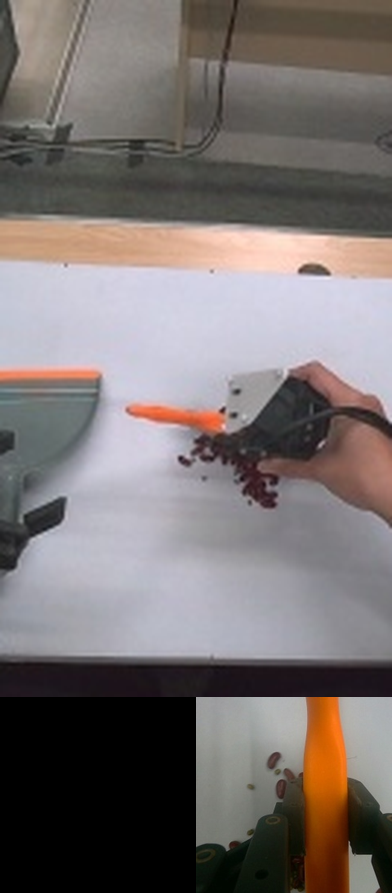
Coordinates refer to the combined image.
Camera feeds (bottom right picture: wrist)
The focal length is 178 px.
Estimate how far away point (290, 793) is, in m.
0.086
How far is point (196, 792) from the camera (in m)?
0.130
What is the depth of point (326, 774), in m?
0.076
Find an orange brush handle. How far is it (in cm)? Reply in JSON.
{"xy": [325, 779], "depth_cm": 7.6}
